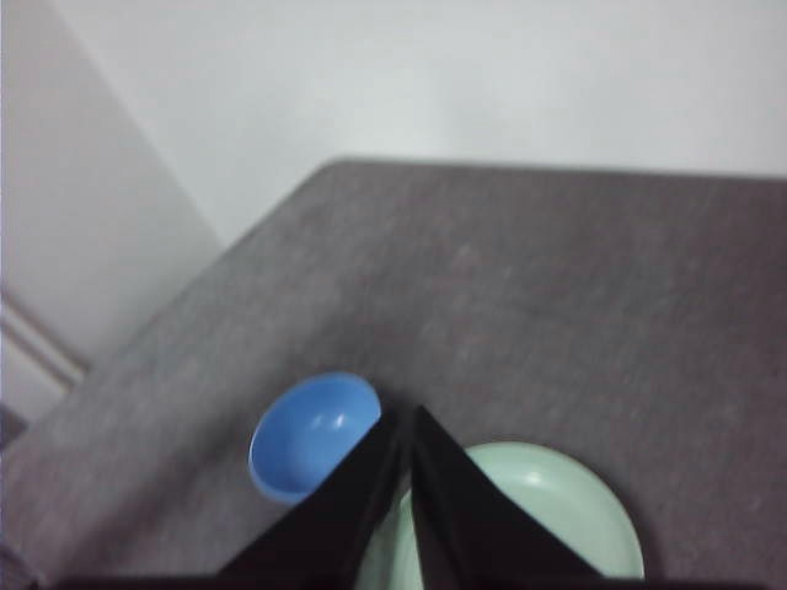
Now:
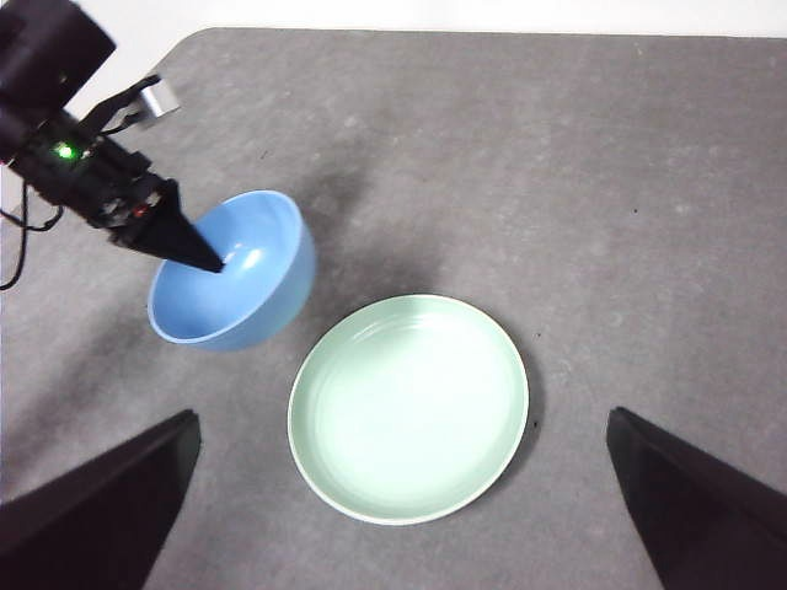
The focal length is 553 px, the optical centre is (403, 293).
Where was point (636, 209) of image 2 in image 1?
[776, 371]
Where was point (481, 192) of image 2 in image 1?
[596, 334]
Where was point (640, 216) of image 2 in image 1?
[780, 380]
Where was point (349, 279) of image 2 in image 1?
[452, 414]
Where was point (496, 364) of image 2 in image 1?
[608, 538]
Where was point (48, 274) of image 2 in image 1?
[176, 375]
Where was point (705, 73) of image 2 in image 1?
out of view
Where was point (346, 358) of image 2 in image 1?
hidden
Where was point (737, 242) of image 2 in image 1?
out of view
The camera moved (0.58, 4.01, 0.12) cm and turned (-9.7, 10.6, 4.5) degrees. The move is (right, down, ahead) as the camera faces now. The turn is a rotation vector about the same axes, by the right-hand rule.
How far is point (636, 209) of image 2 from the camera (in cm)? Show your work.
Match in image 1: (776, 371)
Lens distortion: small
With the camera's turn undone = (776, 371) rotated by (9.7, -10.6, -4.5) degrees = (642, 251)
Shift in y = 251 − 209 = 42 px
Pixels from centre = 251 − 293 = -42 px
Depth = (focal length × move down − pixels from centre × move ahead) ÷ shift = (553 × 4.01 − (-42) × 0.12) ÷ 42 = (2217.53 − (-5.04)) ÷ 42 = 2222.57 ÷ 42 = 52.9 cm
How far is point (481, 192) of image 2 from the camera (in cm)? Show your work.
Match in image 1: (596, 334)
Lens distortion: small
With the camera's turn undone = (596, 334) rotated by (9.7, -10.6, -4.5) degrees = (486, 229)
Shift in y = 229 − 192 = 37 px
Pixels from centre = 229 − 293 = -64 px
Depth = (focal length × move down − pixels from centre × move ahead) ÷ shift = (553 × 4.01 − (-64) × 0.12) ÷ 37 = (2217.53 − (-7.68)) ÷ 37 = 2225.21 ÷ 37 = 60.1 cm
